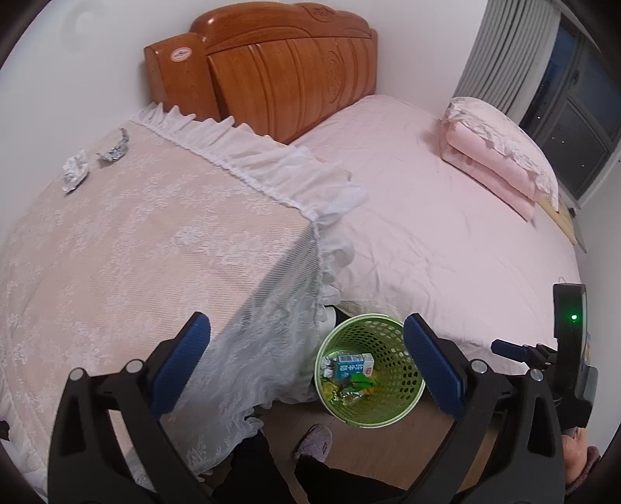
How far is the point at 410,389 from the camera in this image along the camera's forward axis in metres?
0.47

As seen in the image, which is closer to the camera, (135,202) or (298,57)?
(135,202)

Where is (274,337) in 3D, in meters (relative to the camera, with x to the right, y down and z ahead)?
(-0.050, 0.134, 0.358)

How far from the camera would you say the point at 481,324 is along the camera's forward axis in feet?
1.80

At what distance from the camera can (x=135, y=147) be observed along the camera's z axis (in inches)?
14.15

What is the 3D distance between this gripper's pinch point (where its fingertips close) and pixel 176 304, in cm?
15.3

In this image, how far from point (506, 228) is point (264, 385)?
114.4 cm

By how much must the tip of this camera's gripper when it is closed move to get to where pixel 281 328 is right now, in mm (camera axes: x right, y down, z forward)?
(-38, 81, 220)

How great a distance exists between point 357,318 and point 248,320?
337mm

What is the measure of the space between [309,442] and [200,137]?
1055 millimetres

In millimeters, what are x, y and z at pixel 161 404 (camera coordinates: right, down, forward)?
(-52, 55, 62)

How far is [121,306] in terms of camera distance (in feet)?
0.66

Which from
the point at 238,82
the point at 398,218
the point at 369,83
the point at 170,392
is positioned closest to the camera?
the point at 170,392

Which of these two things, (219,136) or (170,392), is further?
(219,136)

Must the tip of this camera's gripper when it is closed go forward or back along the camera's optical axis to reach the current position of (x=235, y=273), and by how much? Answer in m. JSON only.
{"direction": "forward", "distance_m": 0.104}

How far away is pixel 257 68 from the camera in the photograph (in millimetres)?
543

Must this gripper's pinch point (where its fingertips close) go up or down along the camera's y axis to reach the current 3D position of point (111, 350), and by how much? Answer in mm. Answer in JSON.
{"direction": "down", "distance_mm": 68}

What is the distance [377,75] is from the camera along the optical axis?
1296mm

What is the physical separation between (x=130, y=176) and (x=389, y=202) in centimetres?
73.9

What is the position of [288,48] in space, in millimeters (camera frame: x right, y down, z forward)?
(-61, -700, 593)

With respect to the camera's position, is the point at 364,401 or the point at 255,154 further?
the point at 364,401

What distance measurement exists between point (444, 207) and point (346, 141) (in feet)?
1.61

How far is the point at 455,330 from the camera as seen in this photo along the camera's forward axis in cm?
54.0

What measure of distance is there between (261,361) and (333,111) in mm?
1134

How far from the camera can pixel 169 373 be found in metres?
0.07

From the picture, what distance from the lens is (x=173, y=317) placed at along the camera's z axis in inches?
8.02

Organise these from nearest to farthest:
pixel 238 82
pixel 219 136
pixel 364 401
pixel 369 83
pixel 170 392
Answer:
pixel 170 392 < pixel 219 136 < pixel 238 82 < pixel 364 401 < pixel 369 83
